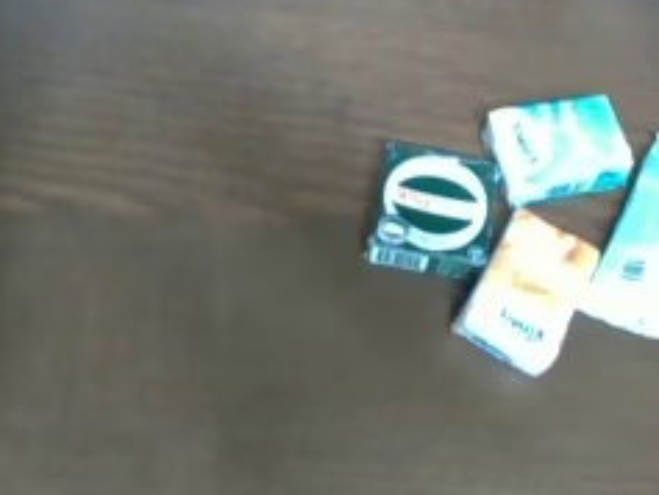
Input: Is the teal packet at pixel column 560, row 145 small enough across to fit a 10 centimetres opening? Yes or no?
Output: yes
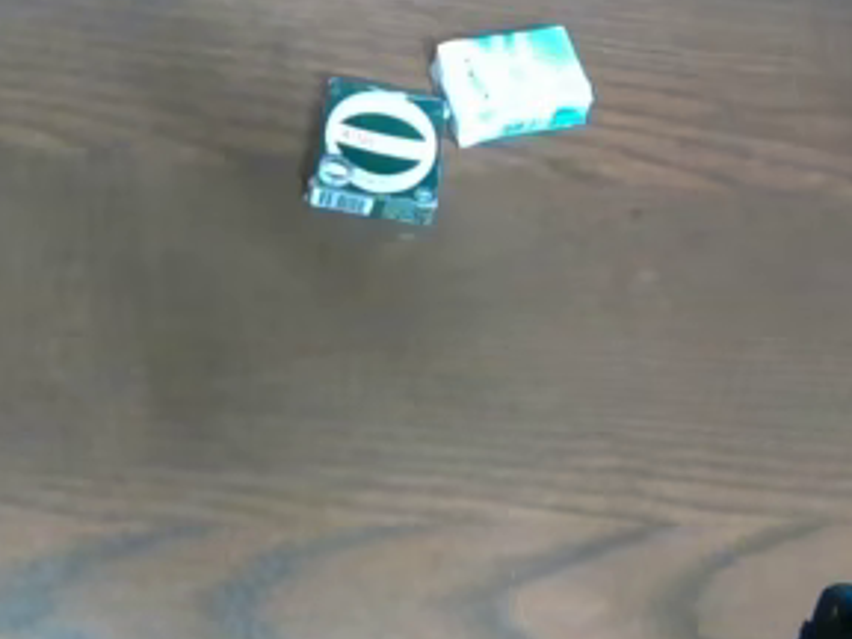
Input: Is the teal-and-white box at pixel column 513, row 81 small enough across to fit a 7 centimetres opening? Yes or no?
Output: yes
